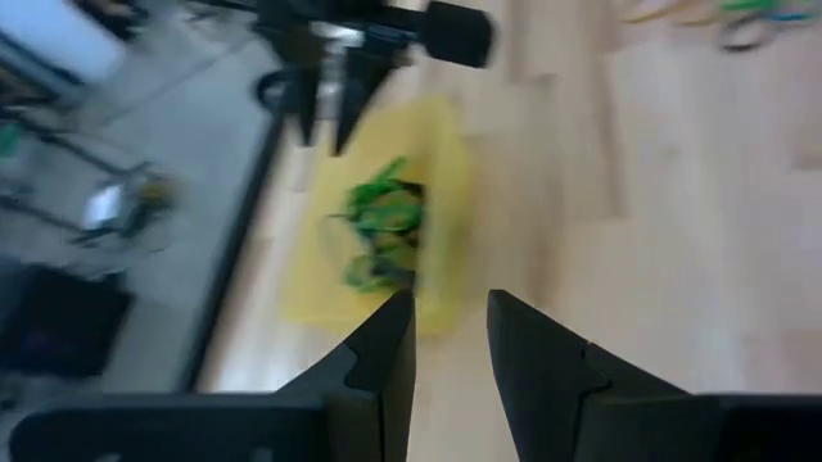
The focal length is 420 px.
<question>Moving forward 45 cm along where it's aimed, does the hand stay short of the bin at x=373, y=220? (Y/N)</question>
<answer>N.</answer>
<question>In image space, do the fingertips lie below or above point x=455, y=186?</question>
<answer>Below.</answer>
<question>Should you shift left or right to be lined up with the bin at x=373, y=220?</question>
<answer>left</answer>
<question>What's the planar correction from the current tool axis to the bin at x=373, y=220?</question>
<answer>4.7 cm left; 5.5 cm down.</answer>
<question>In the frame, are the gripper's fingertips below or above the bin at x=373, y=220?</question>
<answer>Below.</answer>
